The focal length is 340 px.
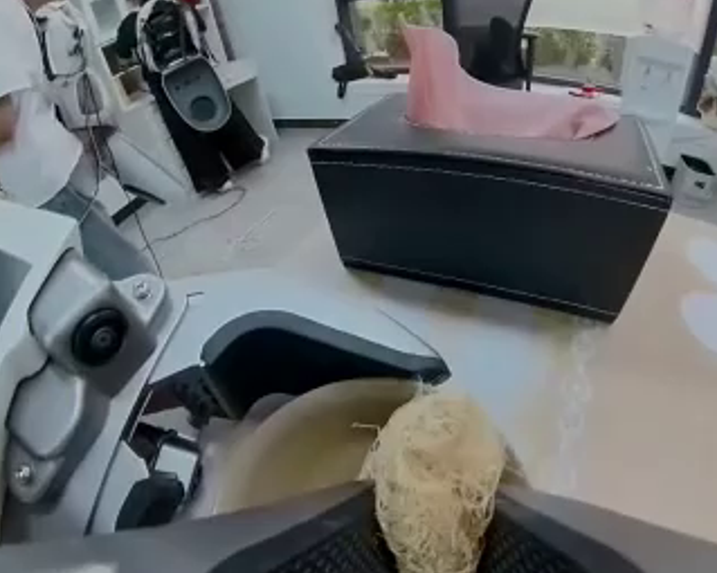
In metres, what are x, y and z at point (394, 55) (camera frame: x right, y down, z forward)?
(0.212, -1.887, 2.518)

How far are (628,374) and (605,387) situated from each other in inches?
0.74

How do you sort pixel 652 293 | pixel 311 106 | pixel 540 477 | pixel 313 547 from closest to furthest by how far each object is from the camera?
pixel 313 547 → pixel 540 477 → pixel 652 293 → pixel 311 106

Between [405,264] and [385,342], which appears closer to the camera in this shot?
[385,342]

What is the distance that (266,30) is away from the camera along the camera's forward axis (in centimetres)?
270.0

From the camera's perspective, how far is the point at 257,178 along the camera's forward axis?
8.046 ft

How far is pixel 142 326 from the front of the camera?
0.104 metres

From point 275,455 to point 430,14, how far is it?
2.915 metres

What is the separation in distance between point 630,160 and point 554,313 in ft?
0.345

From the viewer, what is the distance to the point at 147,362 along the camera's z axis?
107mm

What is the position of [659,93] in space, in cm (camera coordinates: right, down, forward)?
(139.2, -101.6, 113.8)

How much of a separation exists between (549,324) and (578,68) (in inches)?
95.24

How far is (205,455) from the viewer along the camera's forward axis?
0.184m

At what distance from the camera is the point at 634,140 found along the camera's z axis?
15.3 cm

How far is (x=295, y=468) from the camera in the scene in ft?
0.465

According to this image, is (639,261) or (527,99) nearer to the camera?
(639,261)

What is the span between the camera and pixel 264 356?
5.76 inches

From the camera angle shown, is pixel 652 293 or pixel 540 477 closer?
pixel 540 477

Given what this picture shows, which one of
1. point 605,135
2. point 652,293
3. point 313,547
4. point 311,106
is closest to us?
point 313,547

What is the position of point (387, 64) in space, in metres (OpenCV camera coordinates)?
(0.168, -1.847, 2.596)

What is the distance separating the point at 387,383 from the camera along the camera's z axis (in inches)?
5.35

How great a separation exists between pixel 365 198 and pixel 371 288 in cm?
6.7

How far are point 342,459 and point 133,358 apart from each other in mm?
99
